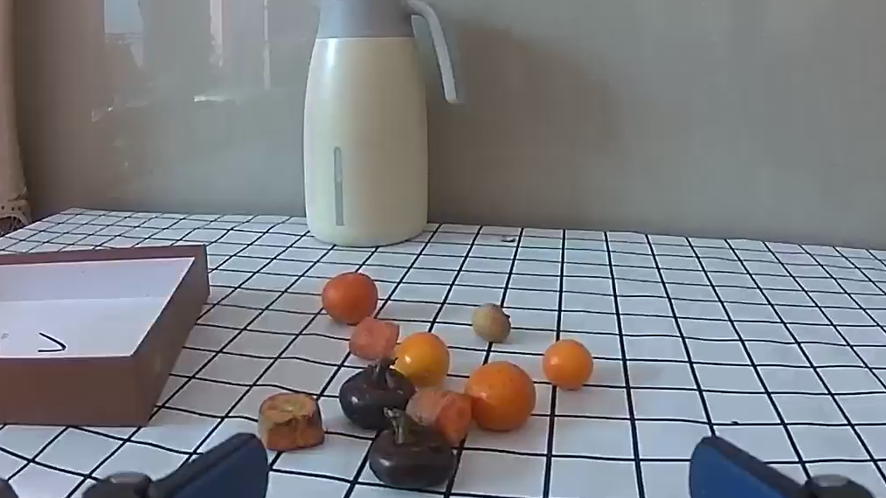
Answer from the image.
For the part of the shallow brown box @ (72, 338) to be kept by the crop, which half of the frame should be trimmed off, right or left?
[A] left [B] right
[B] right
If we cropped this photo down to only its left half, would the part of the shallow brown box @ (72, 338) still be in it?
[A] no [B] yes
[B] yes
